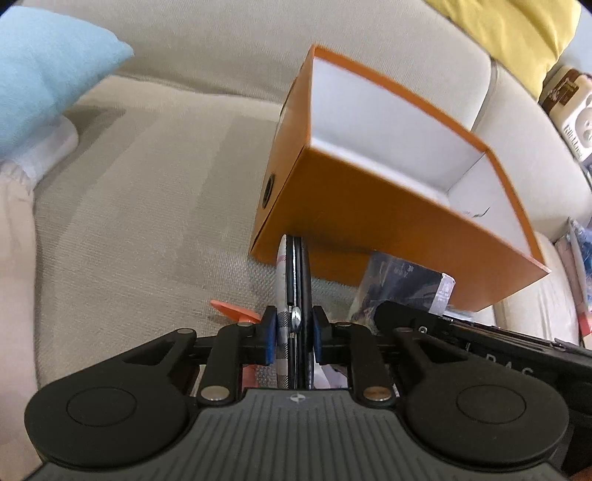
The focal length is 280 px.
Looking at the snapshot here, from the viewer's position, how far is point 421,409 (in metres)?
0.05

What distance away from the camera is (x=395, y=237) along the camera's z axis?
178 millimetres

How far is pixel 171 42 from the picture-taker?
279 mm

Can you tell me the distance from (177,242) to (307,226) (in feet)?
0.35

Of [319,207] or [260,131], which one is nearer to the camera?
[319,207]

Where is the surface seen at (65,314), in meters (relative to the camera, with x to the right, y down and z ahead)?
(-0.167, 0.046, 0.146)

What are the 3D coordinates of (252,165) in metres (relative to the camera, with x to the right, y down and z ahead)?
(-0.045, -0.087, 0.275)

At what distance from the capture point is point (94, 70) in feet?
0.51

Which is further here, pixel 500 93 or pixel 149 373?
pixel 500 93

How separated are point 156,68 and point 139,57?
0.114 ft

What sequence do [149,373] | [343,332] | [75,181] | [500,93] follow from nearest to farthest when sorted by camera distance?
[149,373] → [343,332] → [75,181] → [500,93]

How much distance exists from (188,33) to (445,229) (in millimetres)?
390

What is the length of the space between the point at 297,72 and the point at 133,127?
0.23 meters

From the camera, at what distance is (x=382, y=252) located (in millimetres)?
192

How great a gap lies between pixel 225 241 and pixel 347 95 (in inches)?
8.18

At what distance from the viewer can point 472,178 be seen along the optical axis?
332 mm

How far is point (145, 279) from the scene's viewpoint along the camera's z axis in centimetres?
18.4

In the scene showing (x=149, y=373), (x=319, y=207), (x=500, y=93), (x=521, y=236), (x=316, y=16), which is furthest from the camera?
(x=500, y=93)

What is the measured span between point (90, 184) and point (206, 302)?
0.512 ft

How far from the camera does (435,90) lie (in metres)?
0.36

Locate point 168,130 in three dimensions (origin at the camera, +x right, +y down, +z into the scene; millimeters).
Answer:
(-138, -129, 260)

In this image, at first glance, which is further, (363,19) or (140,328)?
(363,19)

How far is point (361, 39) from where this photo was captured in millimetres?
309
